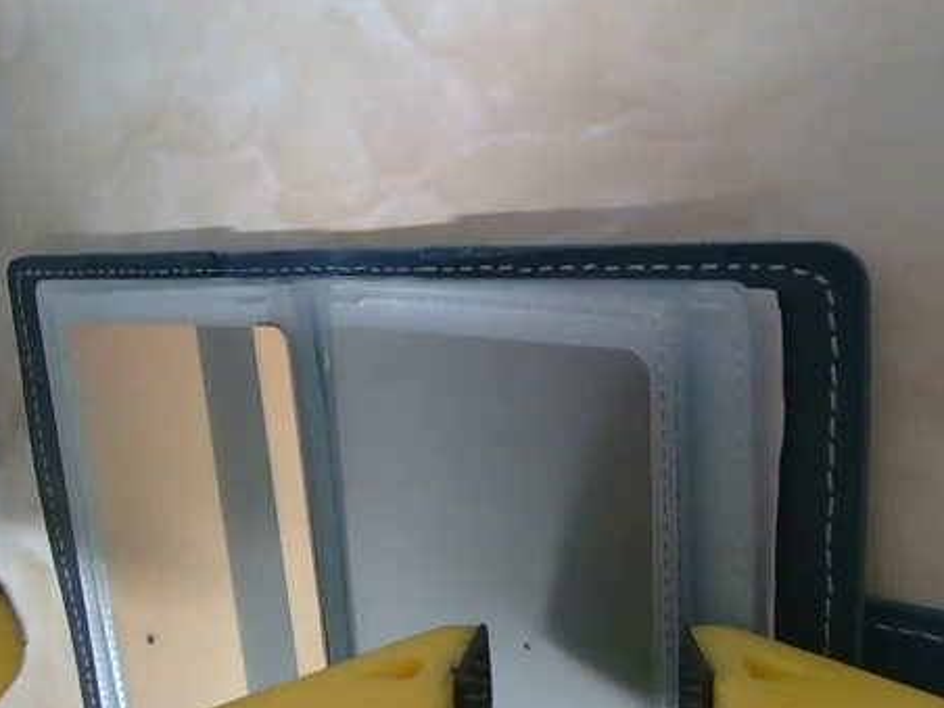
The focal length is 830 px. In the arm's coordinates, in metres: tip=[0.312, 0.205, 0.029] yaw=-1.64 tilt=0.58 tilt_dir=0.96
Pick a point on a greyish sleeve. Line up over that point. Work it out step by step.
Greyish sleeve: at (498, 473)
Going straight down, the gripper lands at: (633, 620)
Error right in the picture ~ -0.020 m
Error up in the picture ~ 0.017 m
Picture right, in the arm's axes = (cos(yaw), sin(yaw)) = (cos(-1.64), sin(-1.64)) = (-0.069, -0.998)
Picture up, in the arm's axes = (-sin(yaw), cos(yaw)) = (0.998, -0.069)
Move = error right * picture right + error up * picture up = -0.020 * (-0.069, -0.998) + 0.017 * (0.998, -0.069) = (0.018, 0.019) m
Goal = tip + move = (0.312, 0.205) + (0.018, 0.019) = (0.330, 0.224) m
Distance to move = sqrt(0.018**2 + 0.019**2) = 0.026 m
Lined up to begin with (within 0.02 m)? 0.026 >= 0.02, so no
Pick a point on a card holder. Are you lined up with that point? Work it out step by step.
Card holder: at (821, 452)
Going straight down, the gripper lands at: (633, 620)
Error right in the picture ~ 0.021 m
Error up in the picture ~ 0.025 m
Picture right, in the arm's axes = (cos(yaw), sin(yaw)) = (cos(-1.64), sin(-1.64)) = (-0.069, -0.998)
Picture up, in the arm's axes = (-sin(yaw), cos(yaw)) = (0.998, -0.069)
Move = error right * picture right + error up * picture up = 0.021 * (-0.069, -0.998) + 0.025 * (0.998, -0.069) = (0.024, -0.023) m
Goal = tip + move = (0.312, 0.205) + (0.024, -0.023) = (0.336, 0.182) m
Distance to move = sqrt(0.024**2 + (-0.023)**2) = 0.033 m
Lined up (within 0.02 m)? 0.033 >= 0.02, so no
